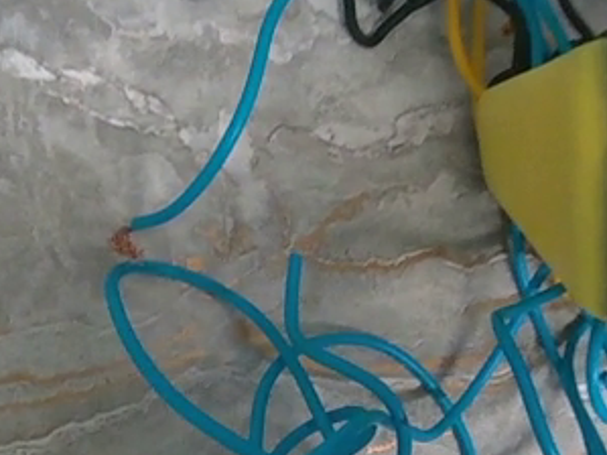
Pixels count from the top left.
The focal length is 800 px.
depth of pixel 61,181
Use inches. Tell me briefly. The estimated depth of pixel 61,181 from the camera is 4.4 in.
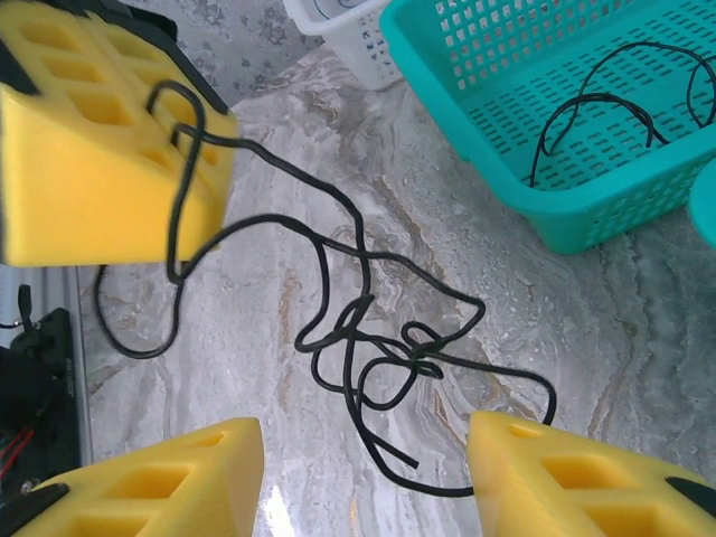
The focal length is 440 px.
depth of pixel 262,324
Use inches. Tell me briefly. The estimated depth of pixel 262,324 from the camera is 14.3 in.
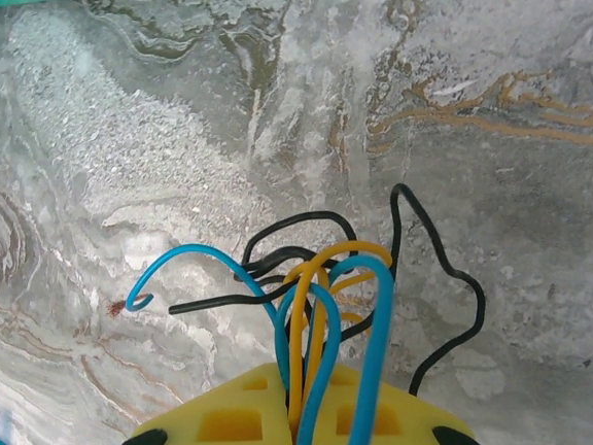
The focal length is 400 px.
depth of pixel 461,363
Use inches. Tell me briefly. The estimated depth of pixel 461,363 from the camera is 4.2 in.
